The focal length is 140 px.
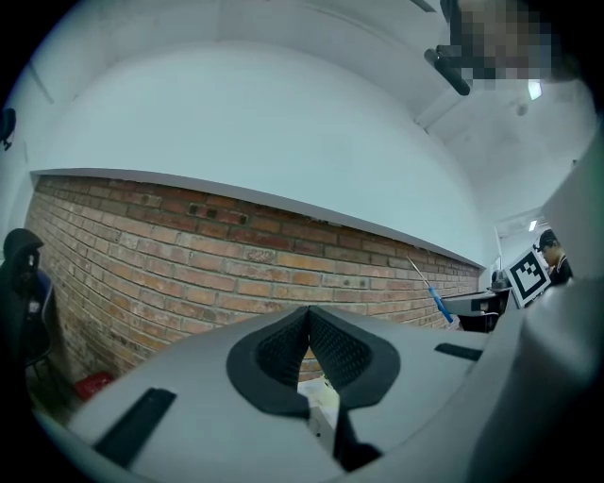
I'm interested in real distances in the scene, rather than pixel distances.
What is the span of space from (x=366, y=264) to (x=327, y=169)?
44.1cm

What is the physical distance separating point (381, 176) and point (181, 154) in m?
0.75

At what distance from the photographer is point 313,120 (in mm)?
497

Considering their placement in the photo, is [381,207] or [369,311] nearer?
[381,207]

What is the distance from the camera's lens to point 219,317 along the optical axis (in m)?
0.40

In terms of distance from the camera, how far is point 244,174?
375 millimetres

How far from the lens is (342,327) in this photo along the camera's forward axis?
0.07 m

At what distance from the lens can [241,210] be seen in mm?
493

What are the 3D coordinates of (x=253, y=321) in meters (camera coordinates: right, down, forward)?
(-0.032, 0.053, 0.081)

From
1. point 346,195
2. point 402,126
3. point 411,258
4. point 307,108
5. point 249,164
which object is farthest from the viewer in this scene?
point 402,126

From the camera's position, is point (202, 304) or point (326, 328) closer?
point (326, 328)

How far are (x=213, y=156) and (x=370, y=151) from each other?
631mm

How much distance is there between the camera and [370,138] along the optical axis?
0.59 metres

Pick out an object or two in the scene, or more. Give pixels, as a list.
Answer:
- scissors [437, 301]

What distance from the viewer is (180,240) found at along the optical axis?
1.342 ft

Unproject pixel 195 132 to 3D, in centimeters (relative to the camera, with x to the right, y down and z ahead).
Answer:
(-36.3, -36.0, 34.6)

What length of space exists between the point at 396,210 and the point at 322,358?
24.84 inches

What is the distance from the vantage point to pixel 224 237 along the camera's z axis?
45.9cm
